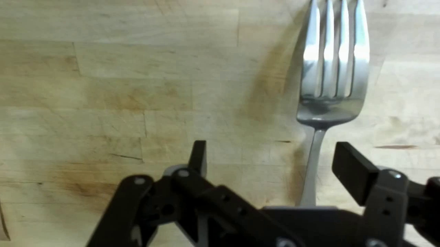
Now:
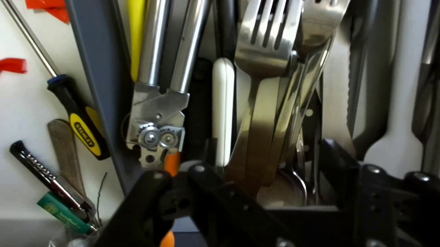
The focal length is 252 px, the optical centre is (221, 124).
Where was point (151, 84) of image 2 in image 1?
out of view
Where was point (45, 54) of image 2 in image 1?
out of view
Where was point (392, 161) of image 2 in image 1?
out of view
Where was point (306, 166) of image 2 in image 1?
out of view
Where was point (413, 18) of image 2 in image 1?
out of view
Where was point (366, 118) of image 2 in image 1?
out of view
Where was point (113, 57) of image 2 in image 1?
out of view
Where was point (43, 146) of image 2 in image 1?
out of view
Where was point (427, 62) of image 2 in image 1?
out of view
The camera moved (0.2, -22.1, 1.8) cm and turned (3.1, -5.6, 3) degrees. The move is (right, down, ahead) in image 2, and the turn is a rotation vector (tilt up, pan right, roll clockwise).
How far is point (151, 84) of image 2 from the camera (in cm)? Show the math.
Same point in image 1: out of view, so can't triangulate
Estimated depth ≈ 21.8 cm
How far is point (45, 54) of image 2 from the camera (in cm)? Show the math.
Same point in image 1: out of view, so can't triangulate
Estimated depth ≈ 25.7 cm
